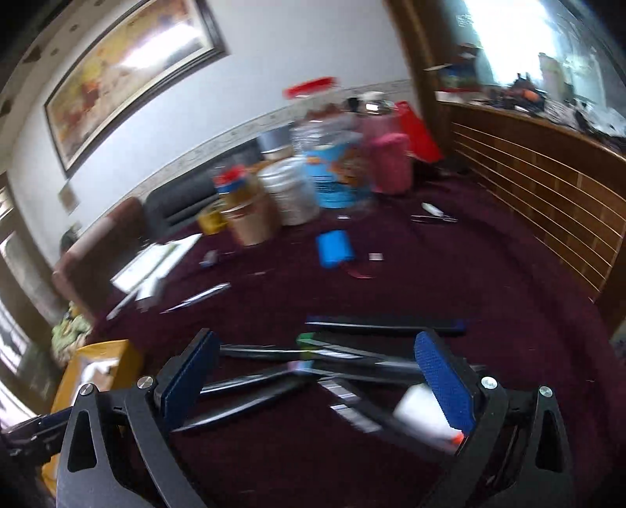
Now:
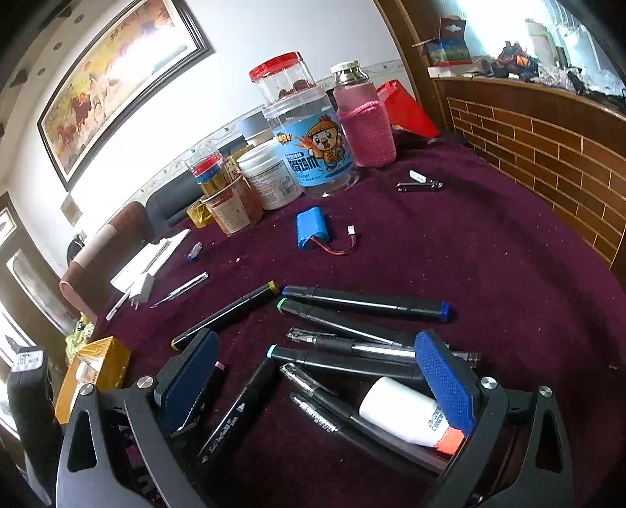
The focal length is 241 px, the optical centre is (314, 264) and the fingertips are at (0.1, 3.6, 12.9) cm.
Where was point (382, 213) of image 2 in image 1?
[400, 242]
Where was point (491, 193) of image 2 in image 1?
[499, 233]
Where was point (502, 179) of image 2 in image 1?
[506, 217]
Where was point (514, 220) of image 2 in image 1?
[516, 256]
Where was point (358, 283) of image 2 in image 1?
[379, 305]
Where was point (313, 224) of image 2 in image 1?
[339, 248]
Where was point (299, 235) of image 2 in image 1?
[324, 257]
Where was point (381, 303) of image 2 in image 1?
[403, 324]
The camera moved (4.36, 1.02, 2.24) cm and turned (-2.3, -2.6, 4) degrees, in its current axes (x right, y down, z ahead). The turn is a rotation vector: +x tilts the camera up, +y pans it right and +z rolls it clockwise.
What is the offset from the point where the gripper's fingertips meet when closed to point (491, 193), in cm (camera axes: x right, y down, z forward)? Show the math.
In image 1: (499, 233)
Lens distortion: too large to triangulate
Estimated depth: about 20.0 cm
Right of the camera: about 19.1 cm
Down from the camera: about -7.7 cm
From the fingertips = (right, down, depth) - fingertips = (19.1, -7.7, 20.0) - (0.1, 3.6, 12.9) = (19.0, -11.3, 7.1) cm
Between the fingers? no
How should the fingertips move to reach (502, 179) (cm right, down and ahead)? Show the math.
In image 1: (506, 217)
Lens distortion: too large to triangulate
Estimated depth: about 20.4 cm
Right of the camera: about 21.8 cm
Down from the camera: about -9.9 cm
From the fingertips = (right, down, depth) - fingertips = (21.8, -9.9, 20.4) - (0.1, 3.6, 12.9) = (21.7, -13.5, 7.5) cm
Between the fingers? no
